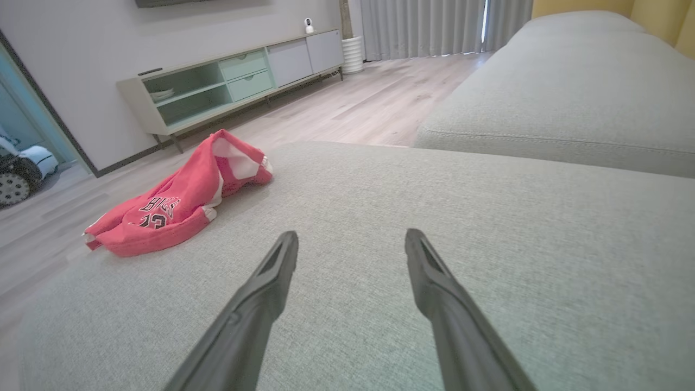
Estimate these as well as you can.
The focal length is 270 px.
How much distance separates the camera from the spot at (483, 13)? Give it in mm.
Around 2816 millimeters.
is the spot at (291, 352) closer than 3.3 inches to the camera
No
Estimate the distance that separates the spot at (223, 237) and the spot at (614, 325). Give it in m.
0.307 meters or so.
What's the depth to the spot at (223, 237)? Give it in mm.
277 millimeters from the camera.
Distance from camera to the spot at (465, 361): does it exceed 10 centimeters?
No
